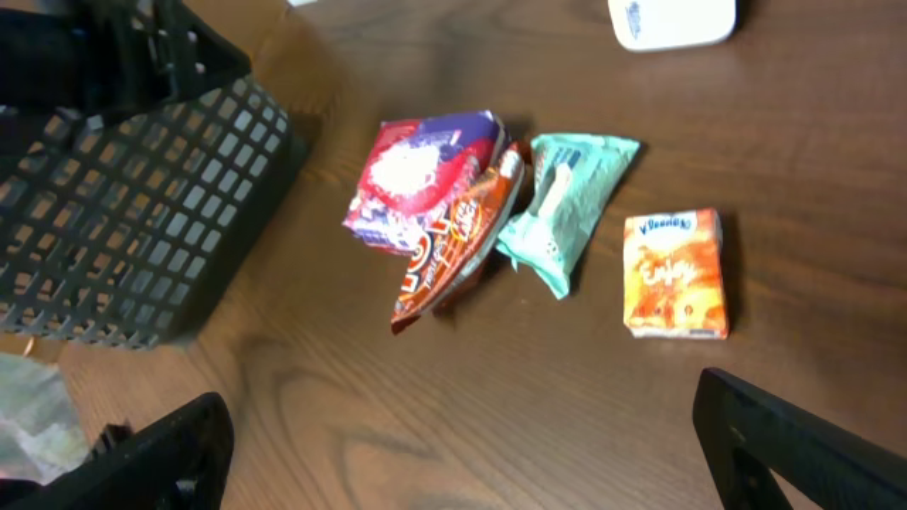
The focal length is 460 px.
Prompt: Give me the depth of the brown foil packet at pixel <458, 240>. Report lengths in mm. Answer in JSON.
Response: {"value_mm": 333}

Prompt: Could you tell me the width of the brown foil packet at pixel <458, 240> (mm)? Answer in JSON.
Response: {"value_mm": 46}

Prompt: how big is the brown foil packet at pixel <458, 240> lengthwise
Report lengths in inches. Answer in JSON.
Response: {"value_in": 5.4}

